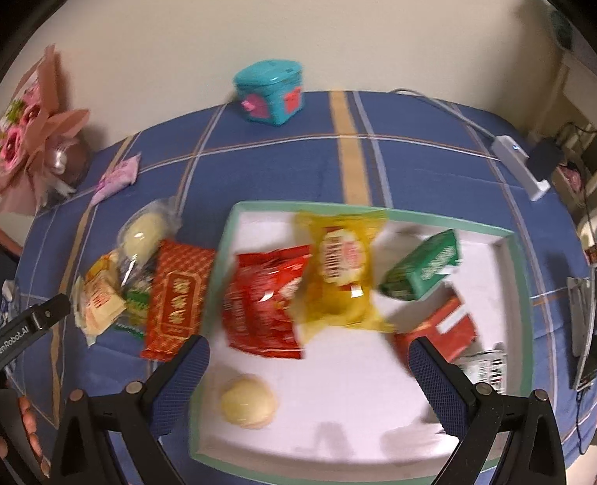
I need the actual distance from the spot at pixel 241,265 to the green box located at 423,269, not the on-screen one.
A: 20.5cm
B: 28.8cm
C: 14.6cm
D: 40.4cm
C
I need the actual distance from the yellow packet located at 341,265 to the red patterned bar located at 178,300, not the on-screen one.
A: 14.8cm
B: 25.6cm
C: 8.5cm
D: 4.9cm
A
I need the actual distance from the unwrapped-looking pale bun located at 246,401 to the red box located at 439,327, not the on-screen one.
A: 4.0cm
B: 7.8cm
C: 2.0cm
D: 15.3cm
D
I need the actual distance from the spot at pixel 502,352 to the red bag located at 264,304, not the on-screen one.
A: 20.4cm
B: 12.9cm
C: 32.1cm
A
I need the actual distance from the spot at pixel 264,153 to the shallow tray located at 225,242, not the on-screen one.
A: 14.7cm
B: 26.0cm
A
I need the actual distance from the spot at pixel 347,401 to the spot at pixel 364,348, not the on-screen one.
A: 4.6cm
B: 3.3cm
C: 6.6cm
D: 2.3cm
A
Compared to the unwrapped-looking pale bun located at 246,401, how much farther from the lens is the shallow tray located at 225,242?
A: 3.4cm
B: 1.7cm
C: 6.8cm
C
